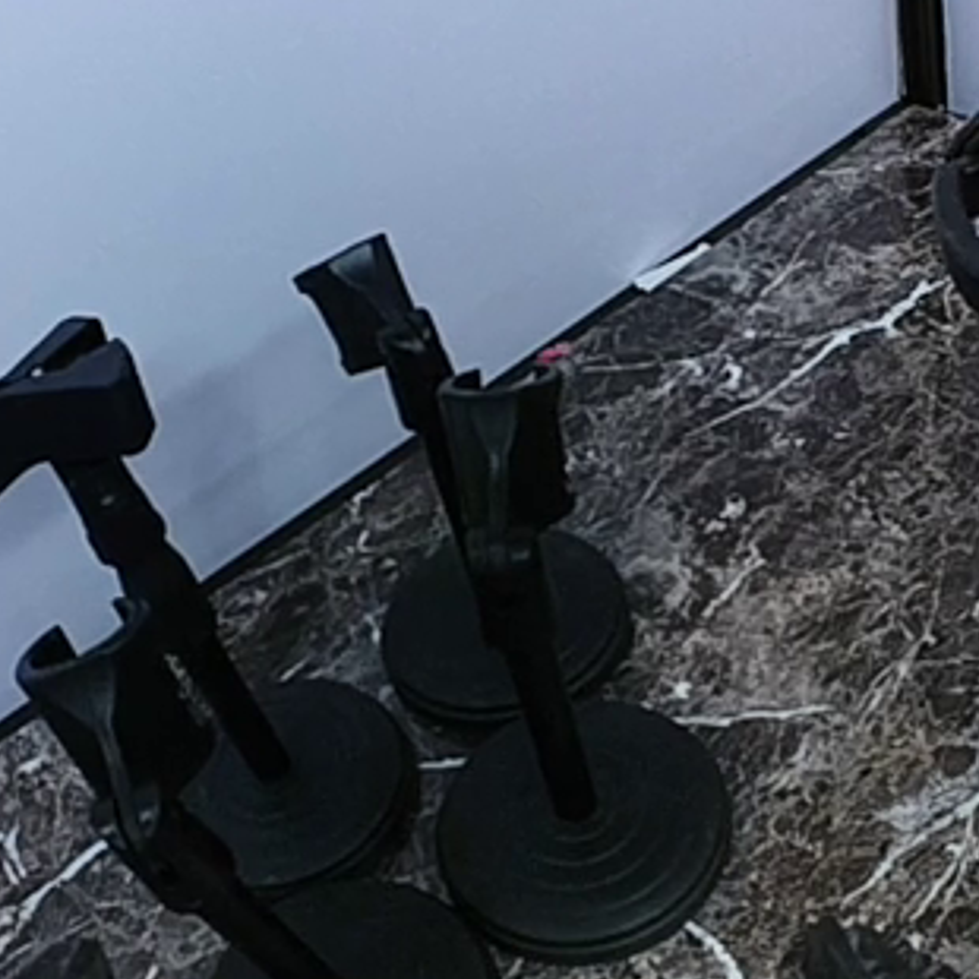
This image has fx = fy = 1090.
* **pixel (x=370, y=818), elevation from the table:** 0.6 inches
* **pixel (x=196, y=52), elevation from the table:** 9.6 inches
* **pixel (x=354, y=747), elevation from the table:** 0.6 inches
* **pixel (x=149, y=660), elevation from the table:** 7.1 inches
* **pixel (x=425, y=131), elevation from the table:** 5.9 inches
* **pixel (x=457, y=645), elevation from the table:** 0.7 inches
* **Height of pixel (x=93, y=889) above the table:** 0.0 inches
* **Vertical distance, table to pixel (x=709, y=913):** 0.0 inches
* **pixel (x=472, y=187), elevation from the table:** 4.2 inches
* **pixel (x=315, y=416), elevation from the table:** 1.4 inches
